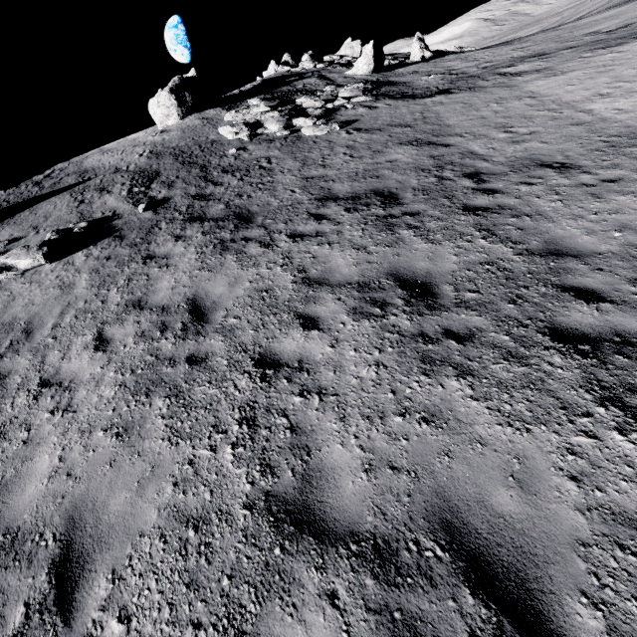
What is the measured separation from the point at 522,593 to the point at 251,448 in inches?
112

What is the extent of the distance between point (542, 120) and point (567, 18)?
9991cm

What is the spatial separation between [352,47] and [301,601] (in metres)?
50.9

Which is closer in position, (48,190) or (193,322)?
(193,322)

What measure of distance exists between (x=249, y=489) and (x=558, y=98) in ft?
51.7

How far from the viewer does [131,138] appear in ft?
70.8

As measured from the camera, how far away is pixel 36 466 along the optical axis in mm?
4395

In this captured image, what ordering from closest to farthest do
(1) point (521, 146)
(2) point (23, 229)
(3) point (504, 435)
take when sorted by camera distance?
1. (3) point (504, 435)
2. (1) point (521, 146)
3. (2) point (23, 229)

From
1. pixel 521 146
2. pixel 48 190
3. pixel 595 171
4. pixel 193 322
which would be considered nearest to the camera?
pixel 193 322

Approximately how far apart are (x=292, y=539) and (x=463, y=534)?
1570 millimetres

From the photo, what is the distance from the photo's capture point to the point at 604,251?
5320 millimetres

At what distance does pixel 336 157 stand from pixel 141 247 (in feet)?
24.8

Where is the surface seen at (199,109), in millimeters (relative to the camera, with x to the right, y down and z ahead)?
(-7912, -13871, 21188)

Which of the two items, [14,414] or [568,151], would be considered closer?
[14,414]

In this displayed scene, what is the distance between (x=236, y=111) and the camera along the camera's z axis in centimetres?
1906

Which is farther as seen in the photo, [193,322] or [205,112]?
[205,112]

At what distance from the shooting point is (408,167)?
10.0 m

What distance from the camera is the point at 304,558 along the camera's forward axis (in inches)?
115

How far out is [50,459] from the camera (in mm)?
4430

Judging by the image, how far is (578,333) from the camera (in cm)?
417

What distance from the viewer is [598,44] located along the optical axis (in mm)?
14758

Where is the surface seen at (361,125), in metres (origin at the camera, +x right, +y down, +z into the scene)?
(1.99, -8.85, 14.64)

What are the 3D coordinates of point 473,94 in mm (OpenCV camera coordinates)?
(7255, -10521, 14930)
